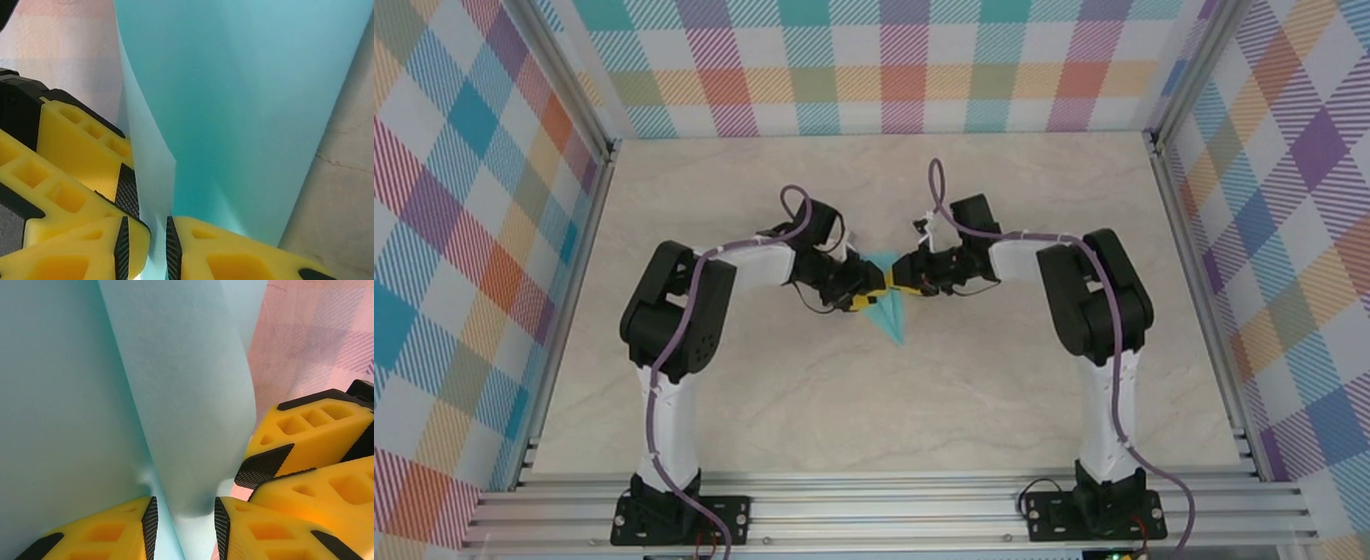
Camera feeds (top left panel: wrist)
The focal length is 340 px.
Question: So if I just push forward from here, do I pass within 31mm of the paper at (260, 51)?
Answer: no

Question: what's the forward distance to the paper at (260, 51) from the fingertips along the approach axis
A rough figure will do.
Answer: 2cm

